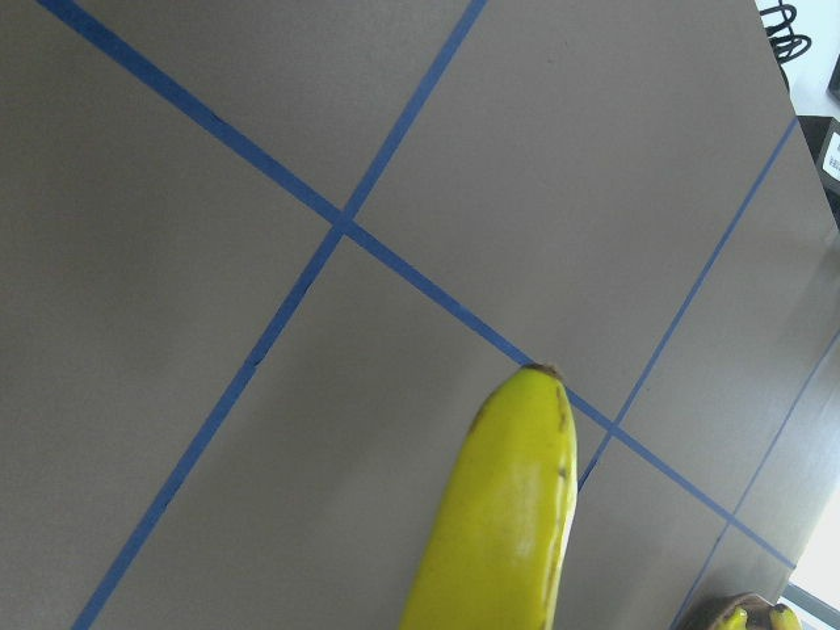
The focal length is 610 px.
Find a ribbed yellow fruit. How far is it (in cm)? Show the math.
Pixel: (488, 574)
Edges: (445, 492), (572, 517)
Size in the image = sqrt((572 - 445)^2 + (517 - 492)^2) = 129 px
True size ≈ 3.3 cm
Distance from the camera = focal length * true size / size in the image = 610 * 3.3 / 129 = 15.6 cm
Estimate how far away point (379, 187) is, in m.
0.390
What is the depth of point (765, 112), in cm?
62.0
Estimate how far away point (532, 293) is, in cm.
50.0
